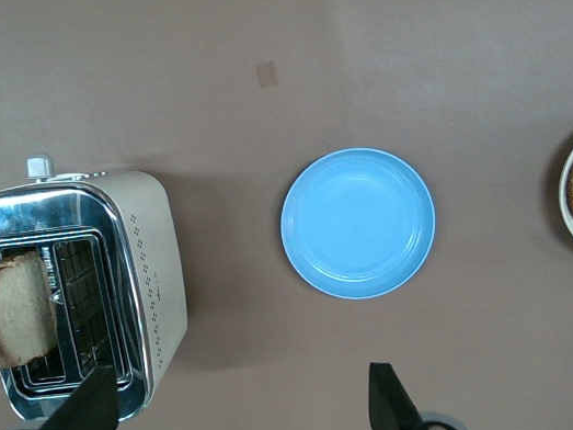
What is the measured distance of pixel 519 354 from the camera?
23.99 inches

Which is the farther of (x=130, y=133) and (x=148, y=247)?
(x=130, y=133)

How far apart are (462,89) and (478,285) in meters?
0.27

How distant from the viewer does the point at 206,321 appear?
595mm

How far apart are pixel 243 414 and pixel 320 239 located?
11.23 inches

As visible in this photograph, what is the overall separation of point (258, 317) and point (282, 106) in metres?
0.29

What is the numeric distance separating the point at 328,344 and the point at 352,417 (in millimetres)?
120

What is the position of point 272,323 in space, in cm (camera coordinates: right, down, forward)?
(-2.0, 15.1, 59.6)

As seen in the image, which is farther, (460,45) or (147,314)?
(460,45)

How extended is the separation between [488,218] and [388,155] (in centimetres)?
16.8

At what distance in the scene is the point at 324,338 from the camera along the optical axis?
23.67 inches

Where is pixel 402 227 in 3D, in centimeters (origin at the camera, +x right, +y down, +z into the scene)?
(15.3, 1.7, 56.6)

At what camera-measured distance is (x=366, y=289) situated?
22.61 inches

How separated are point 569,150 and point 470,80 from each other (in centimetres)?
16.2

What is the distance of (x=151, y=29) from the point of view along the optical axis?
52.8cm

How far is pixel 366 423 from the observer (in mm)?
625

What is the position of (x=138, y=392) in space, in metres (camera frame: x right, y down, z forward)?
(-0.148, 0.176, 0.418)

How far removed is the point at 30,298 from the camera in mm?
389

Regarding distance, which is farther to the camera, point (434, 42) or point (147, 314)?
point (434, 42)

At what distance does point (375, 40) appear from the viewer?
0.54 metres

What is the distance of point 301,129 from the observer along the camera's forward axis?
55.2 centimetres
